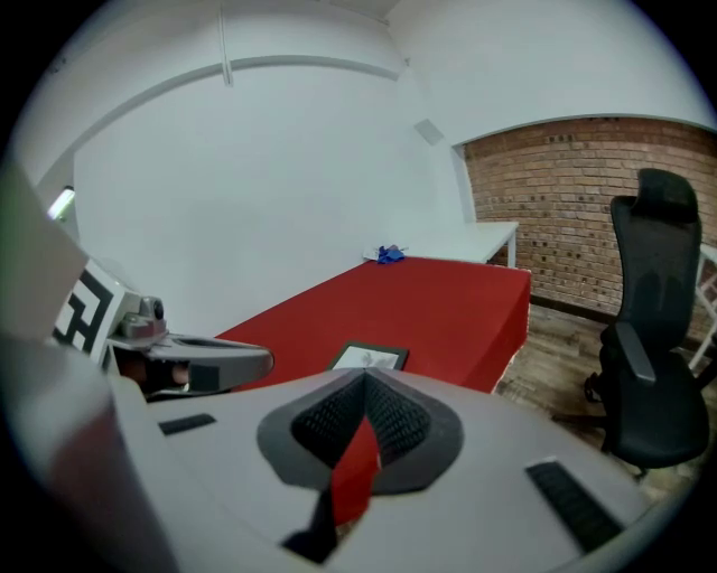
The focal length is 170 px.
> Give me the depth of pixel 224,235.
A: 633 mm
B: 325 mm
A
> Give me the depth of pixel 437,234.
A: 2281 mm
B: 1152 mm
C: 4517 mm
B
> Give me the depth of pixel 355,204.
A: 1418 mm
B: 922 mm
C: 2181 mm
B
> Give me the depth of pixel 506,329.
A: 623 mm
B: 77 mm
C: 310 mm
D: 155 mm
C
